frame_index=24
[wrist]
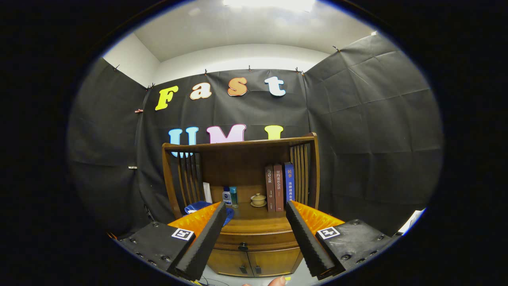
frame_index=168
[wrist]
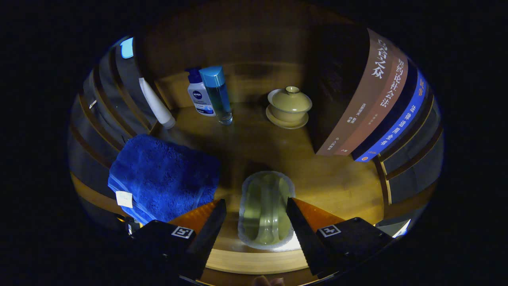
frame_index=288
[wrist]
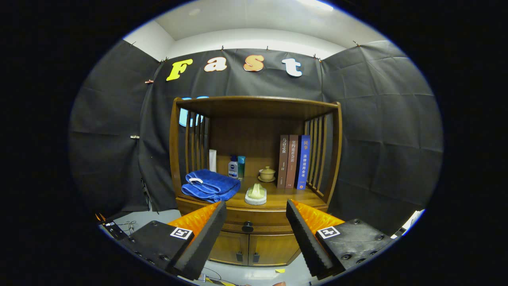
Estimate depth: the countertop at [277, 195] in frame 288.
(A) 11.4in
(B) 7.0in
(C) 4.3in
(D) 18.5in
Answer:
D
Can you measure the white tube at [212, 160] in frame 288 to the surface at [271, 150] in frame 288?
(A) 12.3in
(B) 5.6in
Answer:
A
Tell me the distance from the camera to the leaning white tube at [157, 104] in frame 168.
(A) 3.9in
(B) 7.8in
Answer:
B
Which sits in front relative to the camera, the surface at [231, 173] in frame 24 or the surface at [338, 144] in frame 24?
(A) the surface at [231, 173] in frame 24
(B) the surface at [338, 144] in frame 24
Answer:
A
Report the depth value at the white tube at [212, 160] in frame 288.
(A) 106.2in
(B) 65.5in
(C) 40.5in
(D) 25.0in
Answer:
D
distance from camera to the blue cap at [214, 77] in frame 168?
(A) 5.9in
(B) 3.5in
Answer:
A
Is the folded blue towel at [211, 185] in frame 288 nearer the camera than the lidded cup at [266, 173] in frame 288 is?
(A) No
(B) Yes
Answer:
B
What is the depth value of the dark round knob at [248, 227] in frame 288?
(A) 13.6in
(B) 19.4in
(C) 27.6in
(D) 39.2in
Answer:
A
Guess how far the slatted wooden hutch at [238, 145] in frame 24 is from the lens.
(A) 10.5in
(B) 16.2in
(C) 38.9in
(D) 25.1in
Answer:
B
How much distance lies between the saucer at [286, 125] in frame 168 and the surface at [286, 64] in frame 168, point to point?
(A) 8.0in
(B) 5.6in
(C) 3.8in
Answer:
B
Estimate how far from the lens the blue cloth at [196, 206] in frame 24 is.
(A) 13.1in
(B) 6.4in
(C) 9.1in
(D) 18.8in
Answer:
D
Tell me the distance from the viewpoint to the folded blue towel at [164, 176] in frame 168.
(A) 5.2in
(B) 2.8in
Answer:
A
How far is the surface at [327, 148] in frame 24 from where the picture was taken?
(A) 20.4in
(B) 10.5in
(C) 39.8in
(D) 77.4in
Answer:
C
